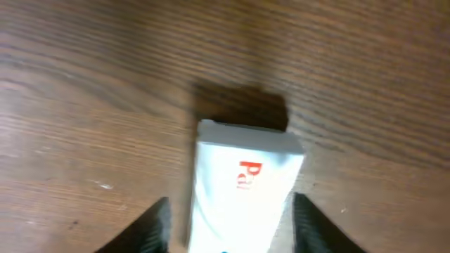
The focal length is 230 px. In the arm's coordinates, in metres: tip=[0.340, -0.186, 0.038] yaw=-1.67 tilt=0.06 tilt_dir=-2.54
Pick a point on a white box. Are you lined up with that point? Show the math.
White box: pixel (245, 183)
Where the gripper would land: (221, 181)
Gap right in the picture ~ 0.012 m
Gap up in the picture ~ -0.003 m
Picture right, in the arm's axes = (cos(yaw), sin(yaw)) = (cos(-1.67), sin(-1.67)) = (-0.099, -0.995)
Picture up, in the arm's axes = (-sin(yaw), cos(yaw)) = (0.995, -0.099)
Move = gap right * picture right + gap up * picture up = 0.012 * (-0.099, -0.995) + (-0.003) * (0.995, -0.099) = (-0.004, -0.012) m
Target = tip + move = (0.340, -0.186) + (-0.004, -0.012) = (0.336, -0.198) m
Length of the move = sqrt((-0.004)**2 + (-0.012)**2) = 0.013 m
Lined up (within 0.02 m)? 0.013 < 0.02, so yes
